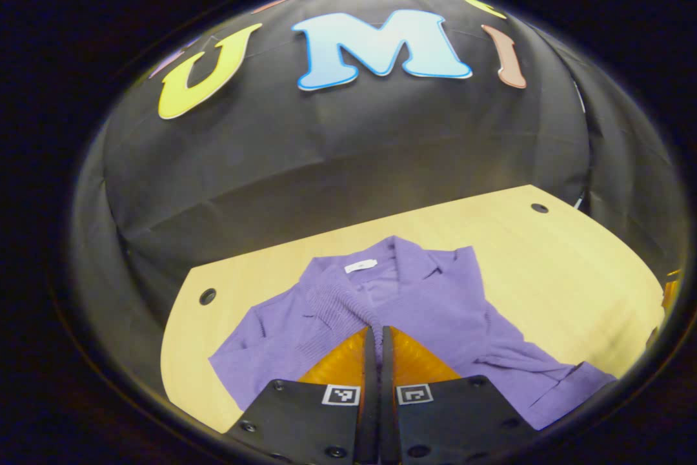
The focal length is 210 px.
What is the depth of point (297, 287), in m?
0.323
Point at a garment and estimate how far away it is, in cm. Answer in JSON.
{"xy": [429, 303], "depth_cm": 25.2}
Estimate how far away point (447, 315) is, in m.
0.230
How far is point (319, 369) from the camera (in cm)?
8.2
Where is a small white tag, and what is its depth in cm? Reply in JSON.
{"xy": [360, 265], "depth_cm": 35.3}
